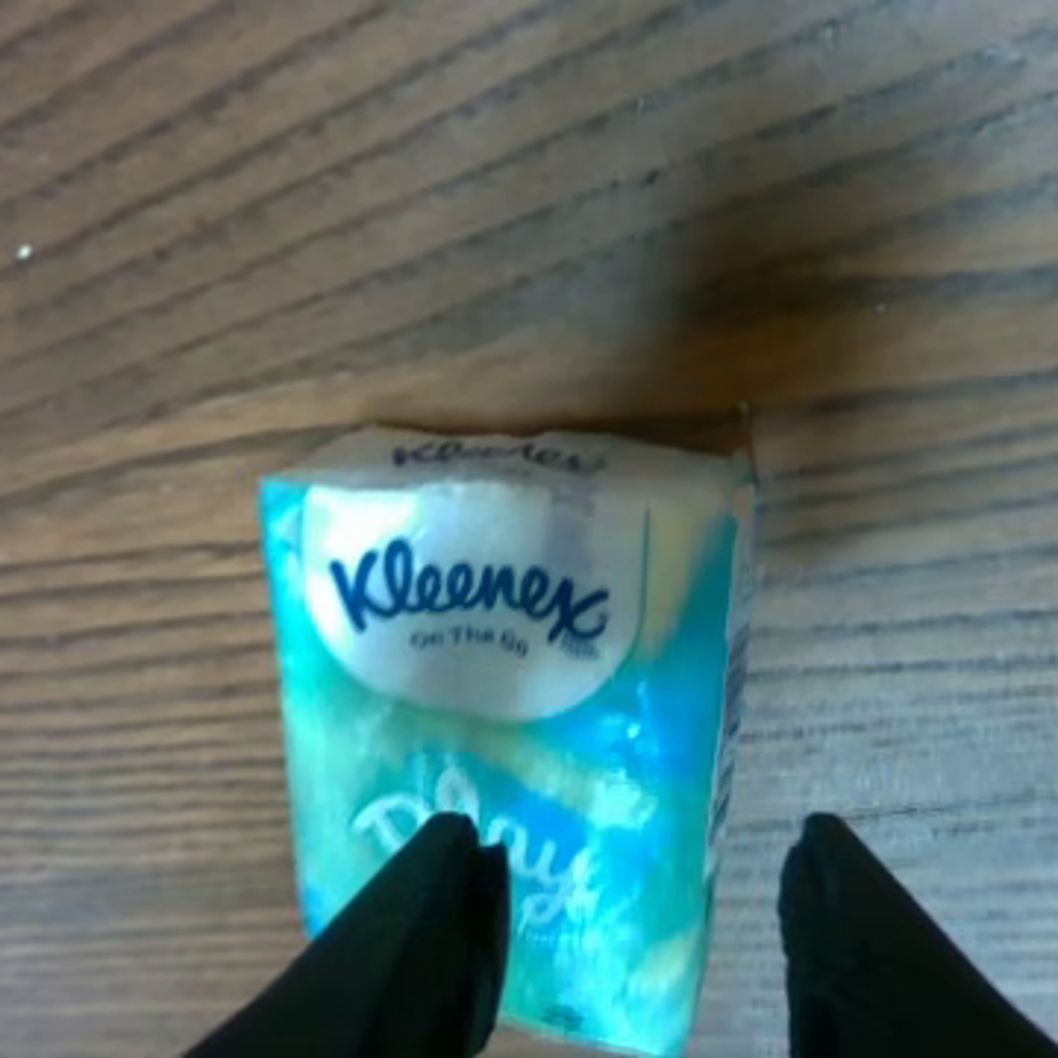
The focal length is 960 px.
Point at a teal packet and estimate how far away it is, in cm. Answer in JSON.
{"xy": [509, 571], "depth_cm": 9.8}
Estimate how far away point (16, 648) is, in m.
0.150
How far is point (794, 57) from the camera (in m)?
0.101
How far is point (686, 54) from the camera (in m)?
0.103
